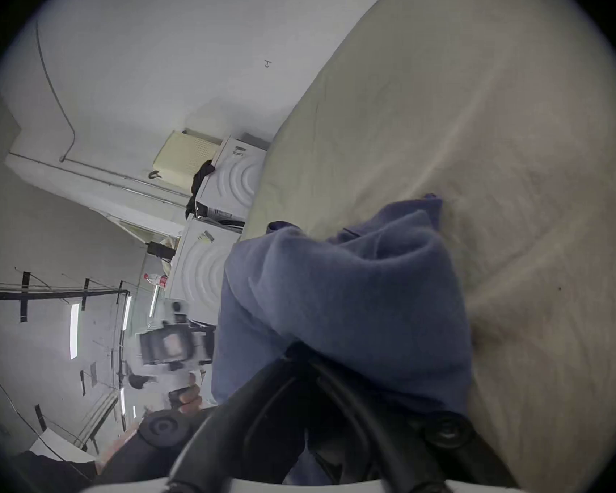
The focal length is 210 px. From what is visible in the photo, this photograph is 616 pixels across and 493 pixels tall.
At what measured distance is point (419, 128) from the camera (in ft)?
0.333

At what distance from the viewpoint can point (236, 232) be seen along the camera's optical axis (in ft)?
3.863

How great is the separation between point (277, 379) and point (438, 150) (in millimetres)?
130

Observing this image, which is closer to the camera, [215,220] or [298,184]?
[298,184]

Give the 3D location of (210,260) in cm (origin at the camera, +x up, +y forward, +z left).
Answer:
(-7.6, 107.8, 55.1)

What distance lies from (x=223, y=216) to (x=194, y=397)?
112.7 centimetres

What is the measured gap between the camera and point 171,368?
20.3cm

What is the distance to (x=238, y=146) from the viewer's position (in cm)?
128.2

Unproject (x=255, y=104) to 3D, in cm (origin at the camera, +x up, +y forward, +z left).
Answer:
(92.2, 110.7, 34.1)

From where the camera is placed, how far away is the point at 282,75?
0.875m

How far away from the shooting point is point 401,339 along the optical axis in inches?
2.31

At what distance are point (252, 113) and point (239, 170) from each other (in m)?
0.416

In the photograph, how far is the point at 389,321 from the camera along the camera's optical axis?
0.204 ft

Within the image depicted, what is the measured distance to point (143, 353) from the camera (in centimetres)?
18.3

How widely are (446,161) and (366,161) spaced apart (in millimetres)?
75

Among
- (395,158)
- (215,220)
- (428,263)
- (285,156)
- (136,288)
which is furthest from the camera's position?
(136,288)

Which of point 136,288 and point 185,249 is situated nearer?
point 185,249

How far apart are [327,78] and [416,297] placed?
58.7 cm

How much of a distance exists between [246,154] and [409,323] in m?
1.475

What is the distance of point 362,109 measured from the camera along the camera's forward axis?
0.180 metres

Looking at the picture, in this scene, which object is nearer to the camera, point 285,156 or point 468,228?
point 468,228

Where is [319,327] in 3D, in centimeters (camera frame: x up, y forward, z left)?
(-3.0, 7.3, -0.4)

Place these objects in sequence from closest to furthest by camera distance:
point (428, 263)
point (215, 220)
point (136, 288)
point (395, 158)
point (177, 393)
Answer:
point (428, 263)
point (395, 158)
point (177, 393)
point (215, 220)
point (136, 288)
